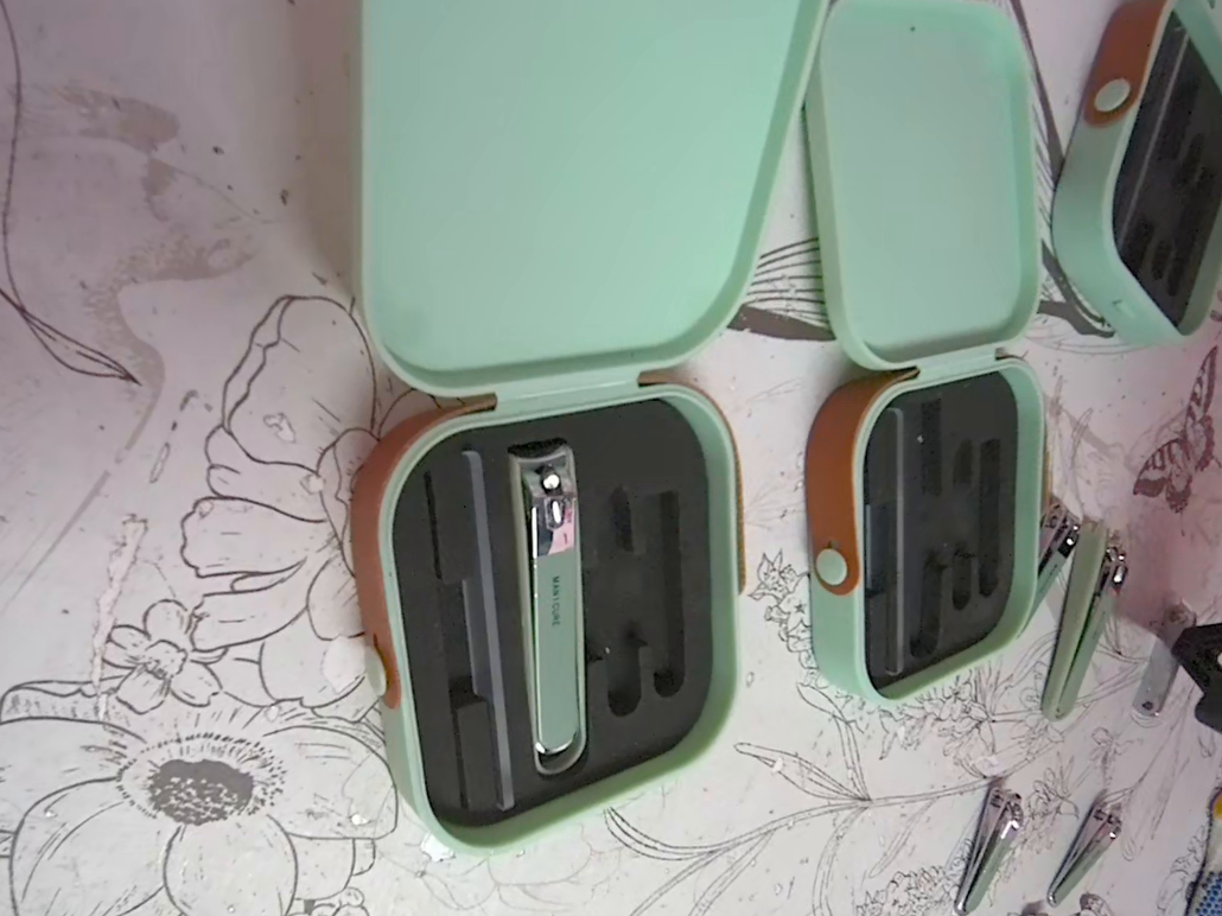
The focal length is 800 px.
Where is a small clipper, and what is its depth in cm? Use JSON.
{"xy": [545, 474], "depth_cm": 20.1}
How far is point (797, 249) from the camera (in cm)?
25.3
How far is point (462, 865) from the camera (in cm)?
22.7
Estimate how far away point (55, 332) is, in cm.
15.9
